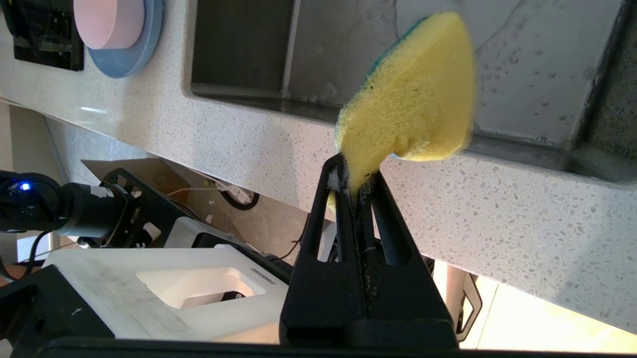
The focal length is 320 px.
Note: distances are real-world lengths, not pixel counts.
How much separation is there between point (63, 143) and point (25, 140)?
23.5 centimetres

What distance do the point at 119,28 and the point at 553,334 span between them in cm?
129.0

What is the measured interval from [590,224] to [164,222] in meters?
0.54

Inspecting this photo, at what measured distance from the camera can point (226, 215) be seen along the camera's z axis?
1755mm

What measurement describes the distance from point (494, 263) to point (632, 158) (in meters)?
0.14

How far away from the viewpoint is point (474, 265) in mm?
278

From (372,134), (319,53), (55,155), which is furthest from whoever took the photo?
(55,155)

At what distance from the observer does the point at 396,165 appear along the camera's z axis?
0.31 metres

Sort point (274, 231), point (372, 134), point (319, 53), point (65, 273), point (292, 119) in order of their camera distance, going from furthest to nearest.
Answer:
1. point (274, 231)
2. point (319, 53)
3. point (292, 119)
4. point (65, 273)
5. point (372, 134)

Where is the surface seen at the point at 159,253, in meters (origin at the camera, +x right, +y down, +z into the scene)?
(-0.169, 0.080, 0.340)

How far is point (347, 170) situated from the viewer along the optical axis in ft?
0.42

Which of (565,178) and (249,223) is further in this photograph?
(249,223)

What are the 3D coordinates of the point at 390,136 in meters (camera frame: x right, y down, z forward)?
(0.030, -0.017, 0.132)

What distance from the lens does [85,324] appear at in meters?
0.20

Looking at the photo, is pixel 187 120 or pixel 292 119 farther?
pixel 187 120

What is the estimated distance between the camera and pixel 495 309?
1.00 m

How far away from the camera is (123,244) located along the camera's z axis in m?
0.56

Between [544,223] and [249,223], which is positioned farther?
[249,223]

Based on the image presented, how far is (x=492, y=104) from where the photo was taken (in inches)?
16.93

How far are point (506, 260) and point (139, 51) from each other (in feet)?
1.75

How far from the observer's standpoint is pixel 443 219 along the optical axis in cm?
28.9

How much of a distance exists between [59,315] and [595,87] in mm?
569

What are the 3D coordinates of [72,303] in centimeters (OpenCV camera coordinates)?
(-16.3, 8.3, 21.2)
